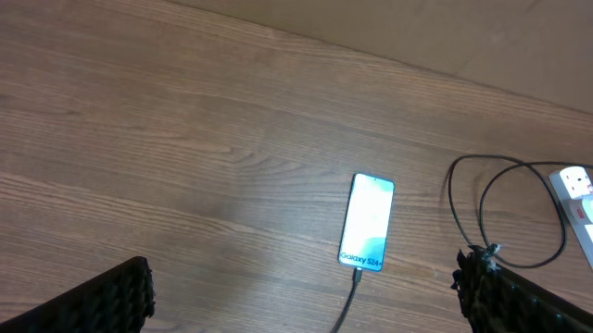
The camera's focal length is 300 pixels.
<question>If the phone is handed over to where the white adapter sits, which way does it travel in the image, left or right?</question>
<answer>right</answer>
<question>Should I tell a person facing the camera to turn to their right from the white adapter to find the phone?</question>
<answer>yes</answer>
